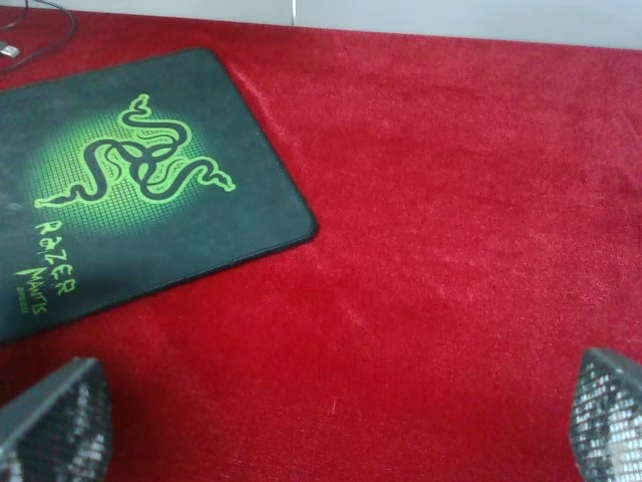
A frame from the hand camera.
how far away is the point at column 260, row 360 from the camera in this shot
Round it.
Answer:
40 cm
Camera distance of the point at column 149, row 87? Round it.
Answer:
58 cm
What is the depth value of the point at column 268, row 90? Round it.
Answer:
58 cm
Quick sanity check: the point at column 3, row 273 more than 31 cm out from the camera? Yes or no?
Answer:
Yes
